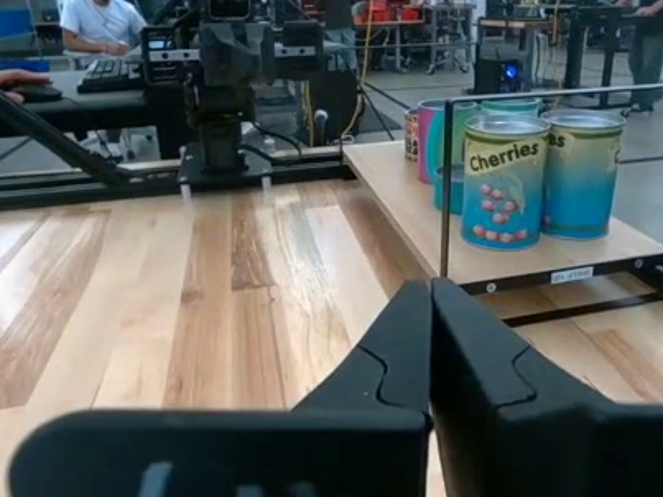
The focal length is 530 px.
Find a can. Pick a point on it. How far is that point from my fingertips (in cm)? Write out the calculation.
Where the fingertips would meet: pixel (426, 303), depth ≈ 10.9 cm
Can: pixel (505, 145), depth ≈ 40.9 cm
Forward = object depth − fingertip depth = 40.9 − 10.9 = 30.0 cm
Right of the fingertips ≈ 9.1 cm
Down from the fingertips ≈ -7.1 cm
Distance = √(forward² + right² + down²) = √(30.0² + 9.1² + (-7.1)²) = 32.1 cm
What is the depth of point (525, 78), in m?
4.729
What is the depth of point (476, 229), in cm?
44.9
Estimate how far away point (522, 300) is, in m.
0.445
